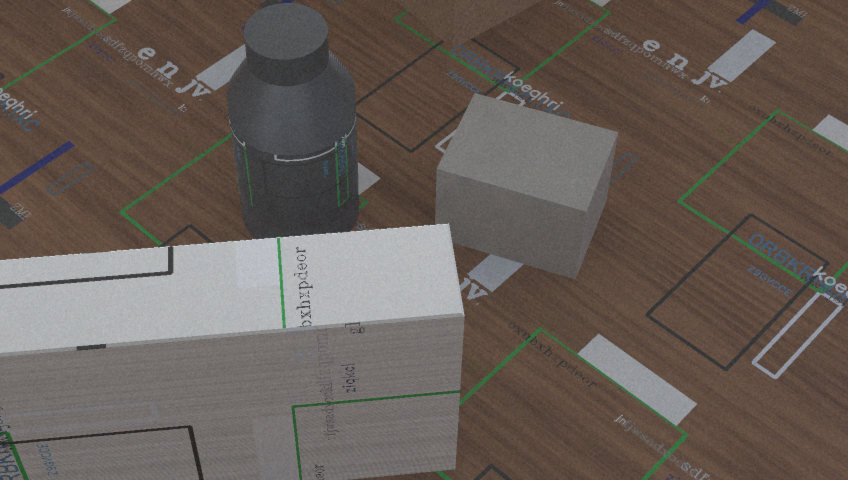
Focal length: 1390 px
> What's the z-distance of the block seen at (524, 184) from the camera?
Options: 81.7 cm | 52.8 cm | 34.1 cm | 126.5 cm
52.8 cm
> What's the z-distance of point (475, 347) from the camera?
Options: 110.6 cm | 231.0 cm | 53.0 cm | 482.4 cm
53.0 cm
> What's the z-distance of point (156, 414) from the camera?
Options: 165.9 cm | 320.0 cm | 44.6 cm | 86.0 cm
44.6 cm
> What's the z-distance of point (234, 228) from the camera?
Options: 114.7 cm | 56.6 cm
56.6 cm
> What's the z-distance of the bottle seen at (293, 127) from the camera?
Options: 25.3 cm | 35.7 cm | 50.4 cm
50.4 cm
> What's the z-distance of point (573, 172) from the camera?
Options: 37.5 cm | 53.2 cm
53.2 cm
